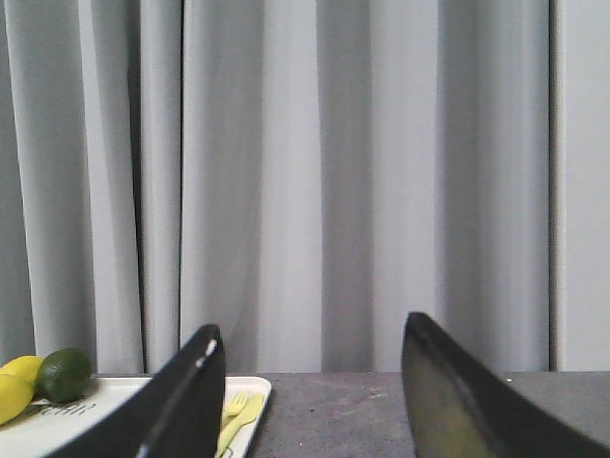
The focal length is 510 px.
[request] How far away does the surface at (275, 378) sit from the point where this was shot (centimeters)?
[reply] 75.4 cm.
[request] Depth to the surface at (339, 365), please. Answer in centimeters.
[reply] 79.7 cm.
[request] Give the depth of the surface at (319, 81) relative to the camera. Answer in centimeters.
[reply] 72.3 cm.
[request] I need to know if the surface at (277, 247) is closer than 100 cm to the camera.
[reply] Yes.
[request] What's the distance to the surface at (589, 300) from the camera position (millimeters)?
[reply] 717 mm.
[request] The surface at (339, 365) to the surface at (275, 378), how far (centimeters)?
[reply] 10.6 cm.
